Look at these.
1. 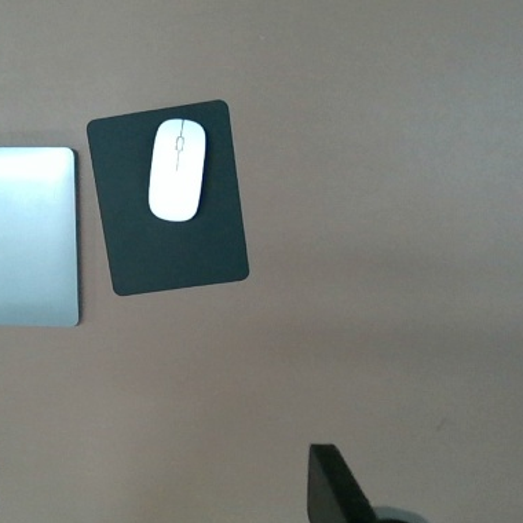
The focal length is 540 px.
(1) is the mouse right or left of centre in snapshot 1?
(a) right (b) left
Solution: (b)
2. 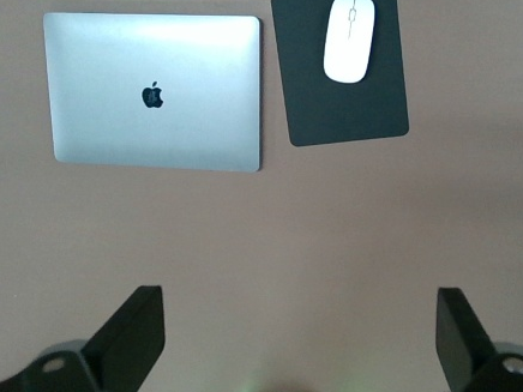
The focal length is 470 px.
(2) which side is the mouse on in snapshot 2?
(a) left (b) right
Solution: (b)
